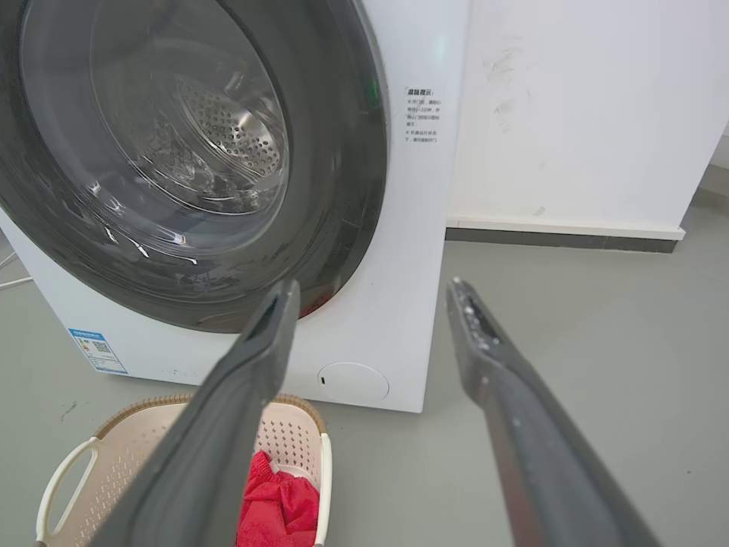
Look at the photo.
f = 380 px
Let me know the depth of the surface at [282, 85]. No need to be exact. 31 cm
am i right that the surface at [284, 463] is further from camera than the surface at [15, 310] No
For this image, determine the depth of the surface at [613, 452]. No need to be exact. 58 cm
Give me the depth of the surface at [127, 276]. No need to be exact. 48 cm
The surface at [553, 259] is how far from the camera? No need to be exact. 101 cm
